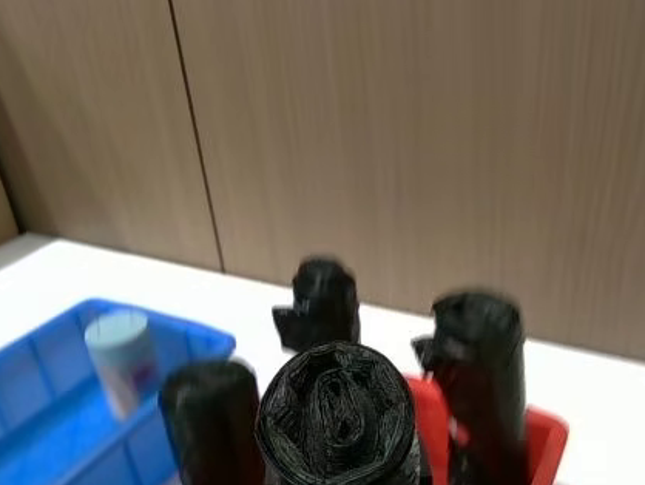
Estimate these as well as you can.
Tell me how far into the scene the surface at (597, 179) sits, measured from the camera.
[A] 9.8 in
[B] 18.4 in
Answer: [B] 18.4 in
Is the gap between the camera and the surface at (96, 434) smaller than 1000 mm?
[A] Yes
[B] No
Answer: [A] Yes
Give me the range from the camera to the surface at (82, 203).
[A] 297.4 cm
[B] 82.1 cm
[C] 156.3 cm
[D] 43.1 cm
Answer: [B] 82.1 cm
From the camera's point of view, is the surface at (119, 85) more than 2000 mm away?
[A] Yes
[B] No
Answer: [B] No
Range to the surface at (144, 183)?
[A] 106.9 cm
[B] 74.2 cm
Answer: [B] 74.2 cm
